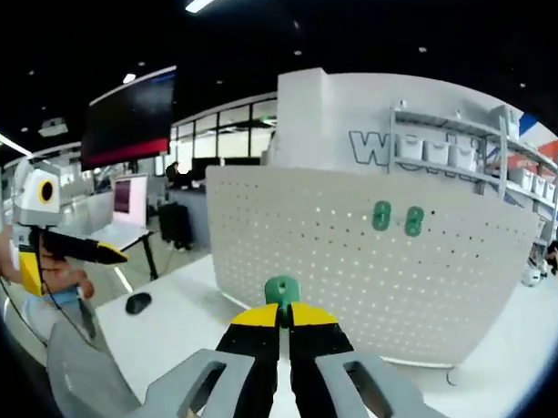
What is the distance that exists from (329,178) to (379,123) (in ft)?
8.406

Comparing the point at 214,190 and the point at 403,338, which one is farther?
the point at 214,190

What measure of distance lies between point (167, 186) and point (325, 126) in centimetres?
265.5

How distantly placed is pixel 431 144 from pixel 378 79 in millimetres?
1294

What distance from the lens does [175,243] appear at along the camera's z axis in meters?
2.438

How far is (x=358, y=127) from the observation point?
237.5cm

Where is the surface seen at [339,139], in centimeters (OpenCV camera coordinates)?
(85.8, -100.2, 256.6)

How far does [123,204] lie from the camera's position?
2.300 ft

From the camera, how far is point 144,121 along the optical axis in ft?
1.725

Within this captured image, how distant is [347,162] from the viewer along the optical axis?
2583 millimetres

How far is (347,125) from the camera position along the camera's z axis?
8.035 feet

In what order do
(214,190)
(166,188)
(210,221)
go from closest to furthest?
(214,190) → (210,221) → (166,188)

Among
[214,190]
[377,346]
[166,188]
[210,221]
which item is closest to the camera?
[377,346]

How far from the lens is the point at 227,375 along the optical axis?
0.042m

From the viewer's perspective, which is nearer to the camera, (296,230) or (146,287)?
(296,230)

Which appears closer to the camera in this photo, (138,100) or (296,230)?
(296,230)

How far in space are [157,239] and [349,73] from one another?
393.4 centimetres

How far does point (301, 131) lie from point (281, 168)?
252.8 cm

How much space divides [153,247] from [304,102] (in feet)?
10.157

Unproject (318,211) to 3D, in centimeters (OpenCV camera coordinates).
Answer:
(6.3, 0.4, 30.8)

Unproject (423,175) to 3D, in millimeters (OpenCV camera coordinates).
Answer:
(1916, -465, 2015)

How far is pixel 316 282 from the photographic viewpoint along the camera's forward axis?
336 mm

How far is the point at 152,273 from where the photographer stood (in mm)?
840
